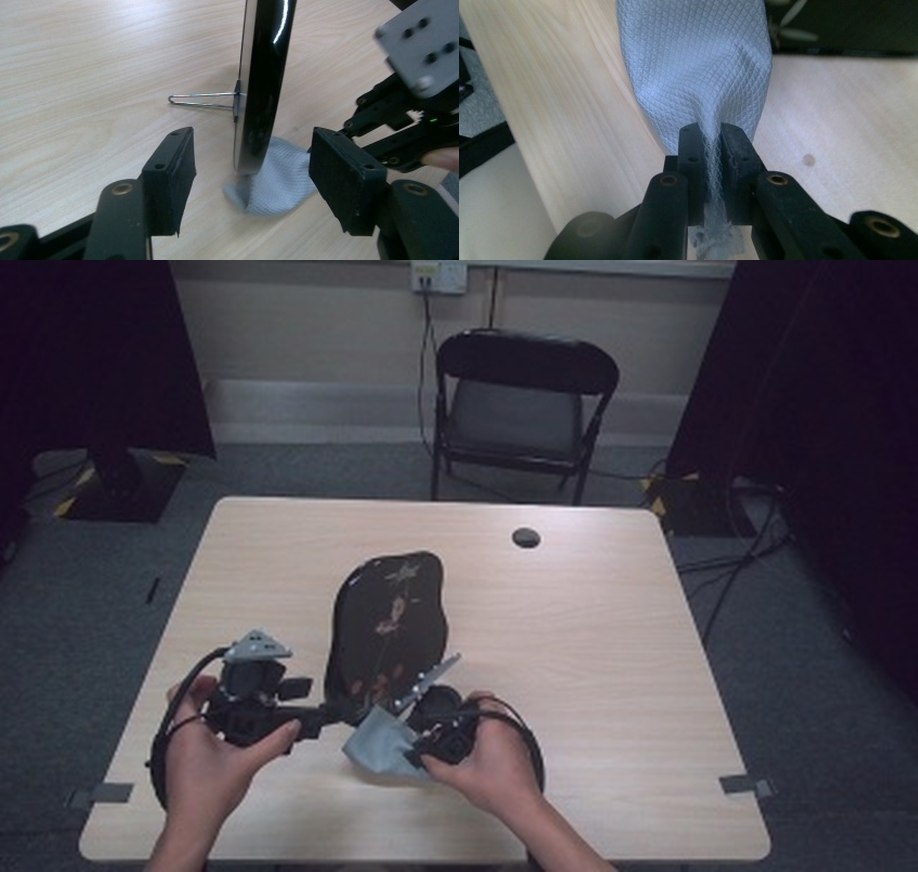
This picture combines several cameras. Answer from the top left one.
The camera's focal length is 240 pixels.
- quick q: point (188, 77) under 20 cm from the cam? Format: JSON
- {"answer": false}
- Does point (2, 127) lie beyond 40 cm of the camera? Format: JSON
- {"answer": false}
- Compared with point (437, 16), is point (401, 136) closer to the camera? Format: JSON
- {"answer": false}
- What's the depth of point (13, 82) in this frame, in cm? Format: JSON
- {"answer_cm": 22.4}
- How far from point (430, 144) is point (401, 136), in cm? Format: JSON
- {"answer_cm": 1.7}
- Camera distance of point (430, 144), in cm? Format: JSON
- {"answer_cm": 15.1}
